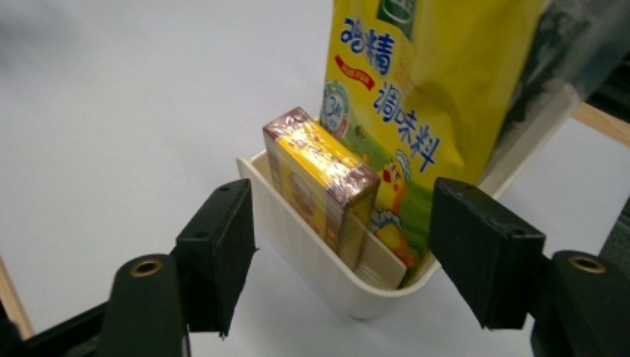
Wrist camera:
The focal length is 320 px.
The distance between the lens and the small yellow box at (320,185) is 6.3 inches.
Depth-wise, of the yellow pouch at (424,82) and the cream bin at (312,246), the nearer is the yellow pouch.
The camera sees point (550,228) at a depth of 11.1 inches.
The camera depth at point (55,229) is 10.0 inches.
The yellow pouch at (424,82) and the small yellow box at (320,185) are 2.6 inches apart.
Point (447,97) has a depth from the camera of 5.1 inches.
As far as I can tell, point (83,168) is 11.4 inches from the camera.
